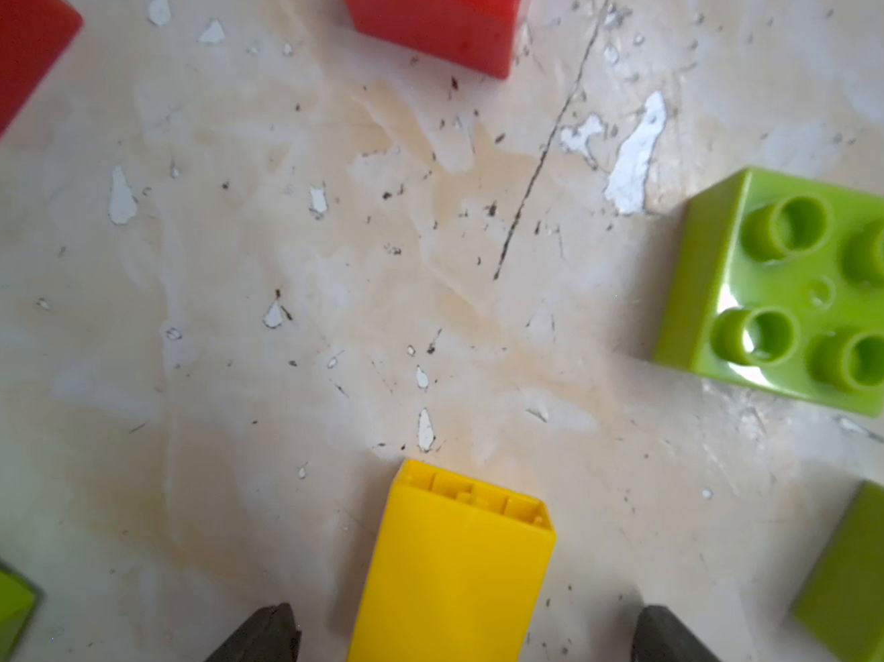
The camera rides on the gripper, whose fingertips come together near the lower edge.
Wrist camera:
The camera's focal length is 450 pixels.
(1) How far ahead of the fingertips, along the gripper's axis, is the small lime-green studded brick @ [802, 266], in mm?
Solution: 9 mm
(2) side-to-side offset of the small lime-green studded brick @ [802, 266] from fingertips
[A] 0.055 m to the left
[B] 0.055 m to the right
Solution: [B] 0.055 m to the right
